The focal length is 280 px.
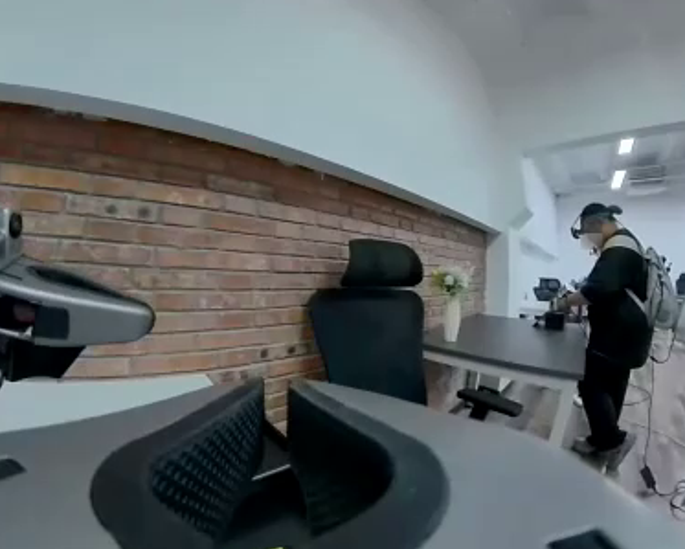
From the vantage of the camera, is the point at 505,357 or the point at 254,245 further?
the point at 505,357

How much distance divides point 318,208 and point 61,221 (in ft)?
2.776

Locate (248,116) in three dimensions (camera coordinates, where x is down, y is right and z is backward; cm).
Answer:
(-44.7, -24.9, -67.3)

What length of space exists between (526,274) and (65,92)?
4.565 meters

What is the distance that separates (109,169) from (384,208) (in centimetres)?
115.5

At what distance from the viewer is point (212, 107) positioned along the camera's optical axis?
593mm

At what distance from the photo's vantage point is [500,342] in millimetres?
1393

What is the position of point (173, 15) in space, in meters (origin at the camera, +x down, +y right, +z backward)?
(-0.720, -0.429, -0.477)

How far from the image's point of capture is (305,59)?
2.673 feet

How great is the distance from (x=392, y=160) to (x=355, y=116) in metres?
0.261

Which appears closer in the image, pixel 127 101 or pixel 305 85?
pixel 127 101

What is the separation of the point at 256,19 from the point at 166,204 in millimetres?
696

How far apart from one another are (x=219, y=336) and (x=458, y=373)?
1953mm

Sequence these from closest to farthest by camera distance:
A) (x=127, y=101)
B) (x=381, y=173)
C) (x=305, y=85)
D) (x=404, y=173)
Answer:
(x=127, y=101) < (x=305, y=85) < (x=381, y=173) < (x=404, y=173)

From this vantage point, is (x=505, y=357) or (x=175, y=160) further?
(x=505, y=357)

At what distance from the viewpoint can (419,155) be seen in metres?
1.336

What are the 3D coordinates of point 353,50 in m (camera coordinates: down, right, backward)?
(-0.961, 0.095, -1.001)

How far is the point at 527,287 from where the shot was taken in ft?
12.374

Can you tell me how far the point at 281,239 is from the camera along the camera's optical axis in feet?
3.052

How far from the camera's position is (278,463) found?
1.112 ft

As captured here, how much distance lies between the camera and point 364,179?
3.570ft

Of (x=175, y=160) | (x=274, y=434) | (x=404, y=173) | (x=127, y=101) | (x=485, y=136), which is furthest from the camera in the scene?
(x=485, y=136)

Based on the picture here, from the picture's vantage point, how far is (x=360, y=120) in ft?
3.333
